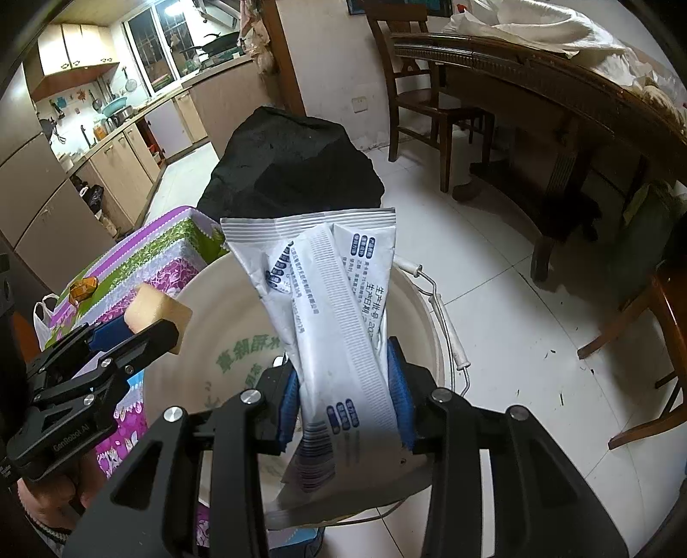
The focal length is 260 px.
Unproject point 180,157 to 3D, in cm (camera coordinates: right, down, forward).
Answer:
(-193.6, -148.2, 236.5)

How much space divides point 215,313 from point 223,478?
24.6 cm

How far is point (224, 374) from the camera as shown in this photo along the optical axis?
0.280m

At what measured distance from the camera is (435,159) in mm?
1333

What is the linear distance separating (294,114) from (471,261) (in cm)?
114.5

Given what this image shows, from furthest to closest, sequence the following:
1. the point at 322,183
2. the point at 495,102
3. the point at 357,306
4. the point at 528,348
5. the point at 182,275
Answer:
1. the point at 322,183
2. the point at 528,348
3. the point at 495,102
4. the point at 182,275
5. the point at 357,306

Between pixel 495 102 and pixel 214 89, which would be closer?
pixel 495 102

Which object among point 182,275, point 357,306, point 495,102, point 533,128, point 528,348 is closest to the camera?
point 357,306

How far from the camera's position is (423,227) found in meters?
1.036

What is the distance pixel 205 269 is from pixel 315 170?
912mm

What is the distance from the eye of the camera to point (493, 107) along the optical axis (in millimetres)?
476

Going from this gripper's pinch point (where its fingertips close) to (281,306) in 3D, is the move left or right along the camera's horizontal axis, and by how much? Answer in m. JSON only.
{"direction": "left", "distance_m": 0.026}

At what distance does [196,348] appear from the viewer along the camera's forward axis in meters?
0.242

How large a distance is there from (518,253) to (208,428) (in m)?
1.088

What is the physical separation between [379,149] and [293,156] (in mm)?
735

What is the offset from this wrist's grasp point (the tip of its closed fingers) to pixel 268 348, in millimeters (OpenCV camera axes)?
(-110, 54, 221)

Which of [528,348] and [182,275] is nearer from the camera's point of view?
[182,275]

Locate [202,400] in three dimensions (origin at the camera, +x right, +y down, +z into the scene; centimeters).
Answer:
(-15.4, 12.5, 23.2)

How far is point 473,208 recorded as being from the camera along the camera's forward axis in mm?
1048

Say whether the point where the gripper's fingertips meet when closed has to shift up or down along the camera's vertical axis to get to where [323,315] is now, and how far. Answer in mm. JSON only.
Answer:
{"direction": "up", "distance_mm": 25}

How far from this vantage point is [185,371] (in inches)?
8.75

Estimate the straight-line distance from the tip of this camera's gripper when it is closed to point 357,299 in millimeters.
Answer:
41

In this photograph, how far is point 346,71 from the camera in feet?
3.507

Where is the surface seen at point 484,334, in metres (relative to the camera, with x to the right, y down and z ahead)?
(0.428, 0.155, 0.723)

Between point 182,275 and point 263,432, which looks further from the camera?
point 182,275

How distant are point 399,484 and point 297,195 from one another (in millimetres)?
1049

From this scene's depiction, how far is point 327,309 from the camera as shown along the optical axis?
9.4 cm
